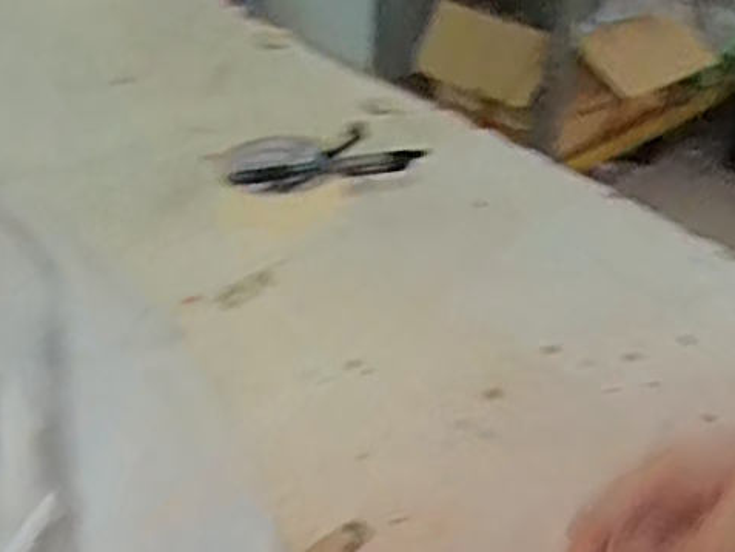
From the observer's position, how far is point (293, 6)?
6.887ft

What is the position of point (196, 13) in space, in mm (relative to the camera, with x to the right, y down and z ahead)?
(-181, -278, 1001)

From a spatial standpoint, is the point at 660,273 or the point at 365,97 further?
the point at 365,97

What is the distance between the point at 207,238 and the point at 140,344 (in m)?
0.11

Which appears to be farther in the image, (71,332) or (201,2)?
(201,2)

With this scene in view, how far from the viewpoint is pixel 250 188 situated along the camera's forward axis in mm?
630

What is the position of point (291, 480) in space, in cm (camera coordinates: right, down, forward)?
(-3.7, 10.0, 46.1)

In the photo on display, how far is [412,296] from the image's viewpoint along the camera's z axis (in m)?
0.59

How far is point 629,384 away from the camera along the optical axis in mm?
517

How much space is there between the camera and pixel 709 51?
2.04m

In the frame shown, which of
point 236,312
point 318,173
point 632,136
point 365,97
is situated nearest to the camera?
point 236,312

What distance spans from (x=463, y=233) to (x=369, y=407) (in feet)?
0.62

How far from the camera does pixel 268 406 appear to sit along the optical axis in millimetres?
499

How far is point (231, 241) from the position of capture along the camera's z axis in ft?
1.99

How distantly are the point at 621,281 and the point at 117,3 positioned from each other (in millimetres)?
678

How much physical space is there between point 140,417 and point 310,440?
0.283 ft

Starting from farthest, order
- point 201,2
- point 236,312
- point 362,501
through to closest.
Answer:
point 201,2
point 236,312
point 362,501

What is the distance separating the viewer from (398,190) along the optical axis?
2.116 feet

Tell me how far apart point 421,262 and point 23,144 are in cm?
35.9

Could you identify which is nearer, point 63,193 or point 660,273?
point 660,273

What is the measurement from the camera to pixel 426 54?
1.99m

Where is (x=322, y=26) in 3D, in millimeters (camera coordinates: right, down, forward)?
(-99, -554, 2091)

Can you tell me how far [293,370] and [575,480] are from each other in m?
0.16
